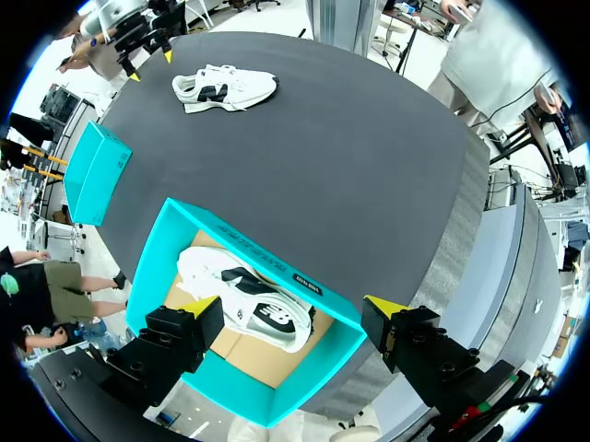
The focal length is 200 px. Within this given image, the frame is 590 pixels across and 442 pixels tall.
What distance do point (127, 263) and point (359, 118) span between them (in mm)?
760

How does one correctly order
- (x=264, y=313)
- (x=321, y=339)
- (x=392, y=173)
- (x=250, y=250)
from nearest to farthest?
1. (x=250, y=250)
2. (x=264, y=313)
3. (x=321, y=339)
4. (x=392, y=173)

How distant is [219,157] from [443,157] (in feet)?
1.881

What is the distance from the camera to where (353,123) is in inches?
15.85

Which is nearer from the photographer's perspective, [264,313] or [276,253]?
[264,313]

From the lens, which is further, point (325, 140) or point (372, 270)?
point (325, 140)

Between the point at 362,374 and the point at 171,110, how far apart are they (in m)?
0.930

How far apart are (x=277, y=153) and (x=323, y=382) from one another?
449mm

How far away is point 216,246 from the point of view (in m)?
0.397

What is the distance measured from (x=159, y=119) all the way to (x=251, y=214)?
485 mm

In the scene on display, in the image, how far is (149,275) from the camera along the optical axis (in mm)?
300

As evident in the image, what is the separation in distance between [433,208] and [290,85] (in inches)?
18.92

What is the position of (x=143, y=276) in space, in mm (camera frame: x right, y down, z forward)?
(-287, 98, 281)

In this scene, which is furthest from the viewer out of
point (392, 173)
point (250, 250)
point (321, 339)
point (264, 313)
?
point (392, 173)

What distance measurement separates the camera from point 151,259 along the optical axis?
0.287 m

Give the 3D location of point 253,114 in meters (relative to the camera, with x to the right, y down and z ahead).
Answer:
(-0.102, -0.279, 0.425)

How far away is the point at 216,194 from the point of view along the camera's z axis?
1.348 ft

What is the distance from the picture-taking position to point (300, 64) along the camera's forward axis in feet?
1.420

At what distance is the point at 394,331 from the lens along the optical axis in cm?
7.2

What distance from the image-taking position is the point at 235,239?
0.996 feet

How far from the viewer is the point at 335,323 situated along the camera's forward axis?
354mm

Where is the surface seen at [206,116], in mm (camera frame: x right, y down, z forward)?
(-242, -302, 438)

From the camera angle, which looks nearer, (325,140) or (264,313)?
(264,313)
